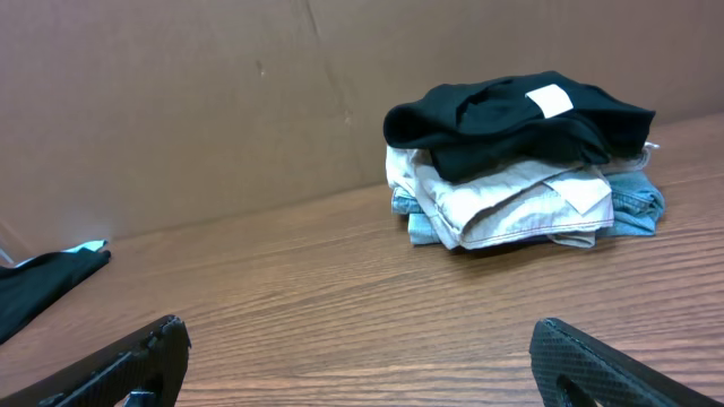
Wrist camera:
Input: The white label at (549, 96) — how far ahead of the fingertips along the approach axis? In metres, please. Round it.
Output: 0.27 metres
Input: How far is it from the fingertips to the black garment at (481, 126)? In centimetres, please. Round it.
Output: 29 centimetres
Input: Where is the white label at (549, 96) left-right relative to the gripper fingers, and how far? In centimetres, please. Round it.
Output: right by 17 centimetres
